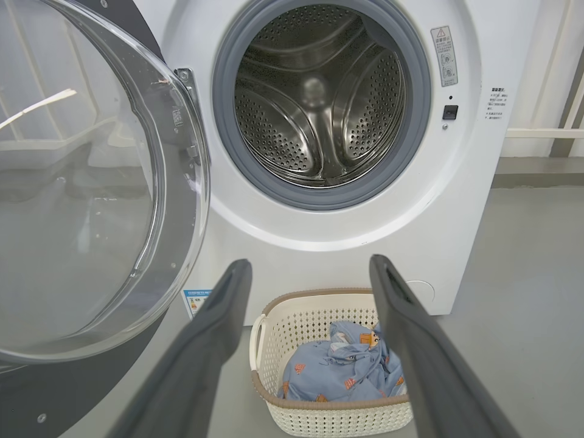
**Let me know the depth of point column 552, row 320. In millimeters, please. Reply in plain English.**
Maybe 626 mm.

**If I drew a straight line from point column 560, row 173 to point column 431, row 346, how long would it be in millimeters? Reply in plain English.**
approx 1669 mm

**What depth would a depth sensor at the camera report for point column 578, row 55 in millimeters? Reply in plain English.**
It's about 1101 mm away.

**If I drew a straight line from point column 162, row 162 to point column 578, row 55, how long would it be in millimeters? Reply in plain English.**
I'd say 1659 mm.

